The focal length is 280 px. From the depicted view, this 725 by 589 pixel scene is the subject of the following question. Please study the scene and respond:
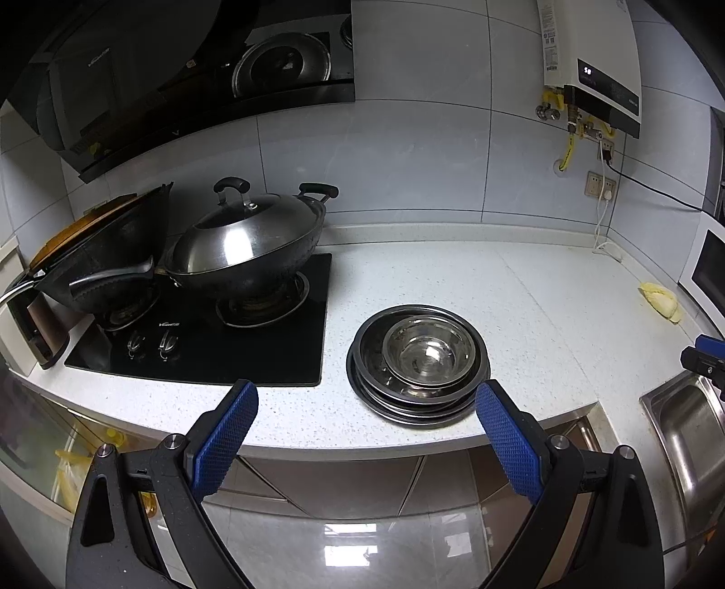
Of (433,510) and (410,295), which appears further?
(433,510)

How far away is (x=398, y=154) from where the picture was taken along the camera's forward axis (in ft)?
2.02

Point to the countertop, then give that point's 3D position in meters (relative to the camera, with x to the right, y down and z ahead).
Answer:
(521, 290), at (0.354, -0.034, 0.554)

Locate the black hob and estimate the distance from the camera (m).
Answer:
(254, 345), 0.449 m

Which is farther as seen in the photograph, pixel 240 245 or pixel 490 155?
pixel 490 155

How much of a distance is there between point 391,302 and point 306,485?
40.0 cm

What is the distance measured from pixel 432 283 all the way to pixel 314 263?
0.935ft

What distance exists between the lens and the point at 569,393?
1.096ft

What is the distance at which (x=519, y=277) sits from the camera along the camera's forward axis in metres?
0.60

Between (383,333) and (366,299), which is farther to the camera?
(366,299)

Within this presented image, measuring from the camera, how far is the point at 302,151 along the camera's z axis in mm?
601

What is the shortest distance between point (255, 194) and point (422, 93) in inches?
19.59

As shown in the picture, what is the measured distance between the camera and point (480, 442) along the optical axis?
1.056ft

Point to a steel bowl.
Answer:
[428,351]

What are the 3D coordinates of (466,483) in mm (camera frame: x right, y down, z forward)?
(243, 419, 530)

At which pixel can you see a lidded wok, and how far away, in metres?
(247, 245), 0.375 metres

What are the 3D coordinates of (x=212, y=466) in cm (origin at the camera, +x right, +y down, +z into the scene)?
(-4.8, 5.1, 6.8)

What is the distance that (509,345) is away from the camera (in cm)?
42.8

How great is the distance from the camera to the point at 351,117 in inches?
21.82

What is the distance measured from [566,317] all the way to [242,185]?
0.67 m

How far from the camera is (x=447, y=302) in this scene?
0.53 meters
